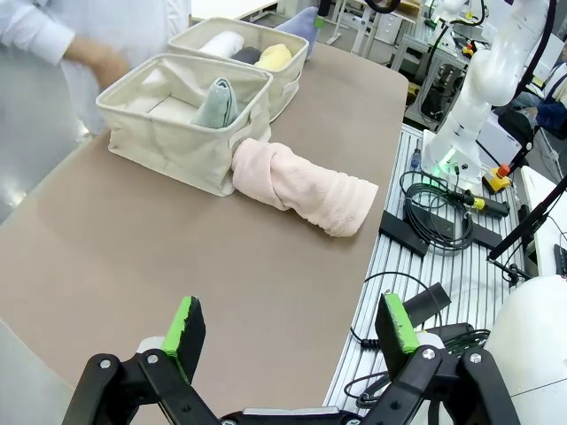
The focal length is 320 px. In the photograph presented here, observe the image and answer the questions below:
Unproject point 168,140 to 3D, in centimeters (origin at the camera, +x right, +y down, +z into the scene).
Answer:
(-18.2, -12.2, 48.4)

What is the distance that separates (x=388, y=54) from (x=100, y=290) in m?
4.03

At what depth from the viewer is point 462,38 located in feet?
7.09

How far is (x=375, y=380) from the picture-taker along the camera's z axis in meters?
0.53

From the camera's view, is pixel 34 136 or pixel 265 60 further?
pixel 34 136

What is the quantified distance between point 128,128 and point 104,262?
0.23 meters

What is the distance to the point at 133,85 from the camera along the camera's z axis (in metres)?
0.58

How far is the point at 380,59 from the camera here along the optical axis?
3.30 meters

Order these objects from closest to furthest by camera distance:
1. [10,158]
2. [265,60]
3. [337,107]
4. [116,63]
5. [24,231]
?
[24,231] → [116,63] → [265,60] → [337,107] → [10,158]

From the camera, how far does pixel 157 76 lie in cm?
62.1

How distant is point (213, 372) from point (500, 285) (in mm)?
748

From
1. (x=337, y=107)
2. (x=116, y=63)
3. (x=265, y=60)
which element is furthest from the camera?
(x=337, y=107)

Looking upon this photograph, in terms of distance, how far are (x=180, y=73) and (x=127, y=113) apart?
202 mm

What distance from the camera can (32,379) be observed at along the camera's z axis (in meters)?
0.30

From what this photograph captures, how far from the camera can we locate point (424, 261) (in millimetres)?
717

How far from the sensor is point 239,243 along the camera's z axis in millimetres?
498

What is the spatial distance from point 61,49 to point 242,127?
1.393 ft

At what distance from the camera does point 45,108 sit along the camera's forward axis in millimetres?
1879

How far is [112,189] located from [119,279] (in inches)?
6.99

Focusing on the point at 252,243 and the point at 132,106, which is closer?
the point at 252,243

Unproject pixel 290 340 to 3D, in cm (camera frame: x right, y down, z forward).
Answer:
(1.1, 17.1, 42.0)

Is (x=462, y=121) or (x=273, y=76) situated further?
(x=462, y=121)

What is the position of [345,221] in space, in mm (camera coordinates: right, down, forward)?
(98, 8, 493)
